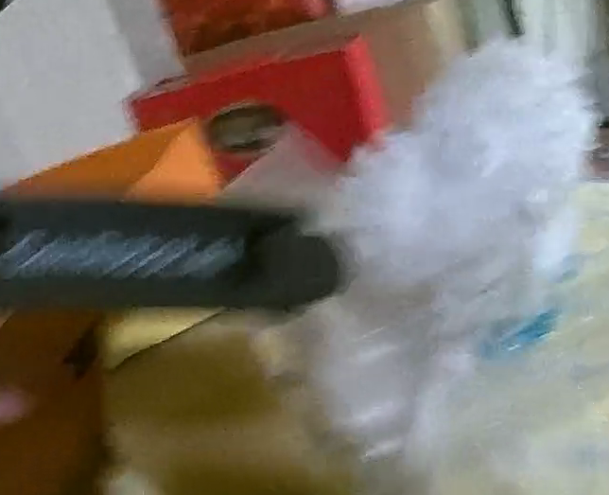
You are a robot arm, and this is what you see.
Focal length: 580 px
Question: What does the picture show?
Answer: It shows a blurry view of a fluffy white object beside a dark bar, with a red box and other clutter behind.

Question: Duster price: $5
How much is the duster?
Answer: $5

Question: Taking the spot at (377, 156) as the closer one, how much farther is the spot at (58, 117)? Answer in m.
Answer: Roughly 0.391 m.

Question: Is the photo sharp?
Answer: No, the photo is blurry.

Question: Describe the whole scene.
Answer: A blurry close-up shows a dark bar with light markings reaching in from the left, next to a fluffy white object. Behind them are a red box with a dark oval on it, something orange and other box-like items. A pale surface with a patch of blue is on the right.

